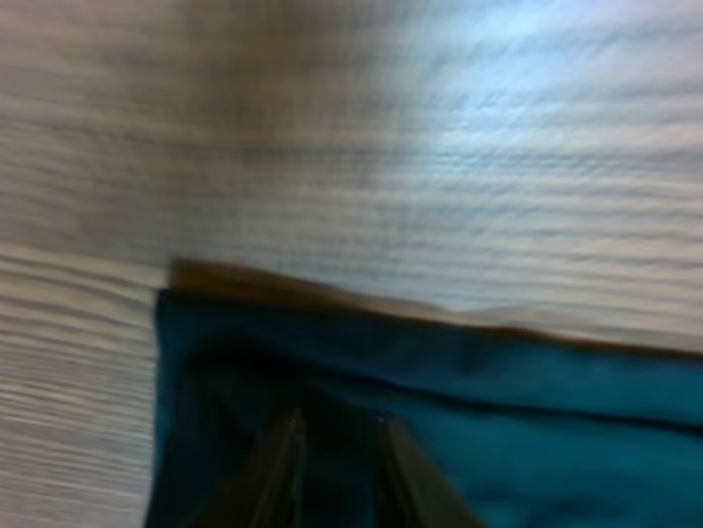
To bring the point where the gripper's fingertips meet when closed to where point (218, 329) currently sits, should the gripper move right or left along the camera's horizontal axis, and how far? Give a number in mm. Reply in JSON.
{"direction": "left", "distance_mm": 39}

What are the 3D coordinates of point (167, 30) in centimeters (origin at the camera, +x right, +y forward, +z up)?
(-4.7, 12.1, 6.0)

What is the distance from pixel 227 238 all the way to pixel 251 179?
0.064 feet

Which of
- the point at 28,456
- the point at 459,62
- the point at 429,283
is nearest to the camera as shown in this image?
the point at 459,62

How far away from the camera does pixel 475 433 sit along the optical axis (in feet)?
0.547

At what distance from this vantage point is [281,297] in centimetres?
14.9

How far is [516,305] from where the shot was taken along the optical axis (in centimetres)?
14.9

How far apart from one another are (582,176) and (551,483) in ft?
0.371

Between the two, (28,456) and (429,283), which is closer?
(429,283)

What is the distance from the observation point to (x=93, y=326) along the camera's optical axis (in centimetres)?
15.3

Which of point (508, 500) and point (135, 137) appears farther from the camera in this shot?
point (508, 500)

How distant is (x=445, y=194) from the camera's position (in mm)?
136

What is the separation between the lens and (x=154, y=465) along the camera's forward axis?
17.4 centimetres

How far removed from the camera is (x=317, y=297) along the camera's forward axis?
0.149m

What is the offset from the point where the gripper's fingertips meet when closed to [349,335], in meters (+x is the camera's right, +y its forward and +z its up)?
(0.002, 0.057, 0.011)

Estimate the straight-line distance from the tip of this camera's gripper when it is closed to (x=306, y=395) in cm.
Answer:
6.7

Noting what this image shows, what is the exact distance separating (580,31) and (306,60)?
0.229 ft

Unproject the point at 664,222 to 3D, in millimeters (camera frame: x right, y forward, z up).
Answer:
(90, 139, 12)

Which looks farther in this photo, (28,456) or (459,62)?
(28,456)

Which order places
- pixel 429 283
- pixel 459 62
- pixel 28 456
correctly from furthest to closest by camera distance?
pixel 28 456 > pixel 429 283 > pixel 459 62

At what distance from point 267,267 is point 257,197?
0.072ft

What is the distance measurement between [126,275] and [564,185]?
0.133 m

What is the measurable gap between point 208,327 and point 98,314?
0.122 ft

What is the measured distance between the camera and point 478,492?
0.582 ft

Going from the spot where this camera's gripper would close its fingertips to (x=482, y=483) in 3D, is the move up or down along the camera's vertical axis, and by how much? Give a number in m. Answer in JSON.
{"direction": "down", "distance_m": 0.047}

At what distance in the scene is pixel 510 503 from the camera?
0.180 m

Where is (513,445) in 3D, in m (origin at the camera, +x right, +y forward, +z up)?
(0.057, 0.168, -0.064)
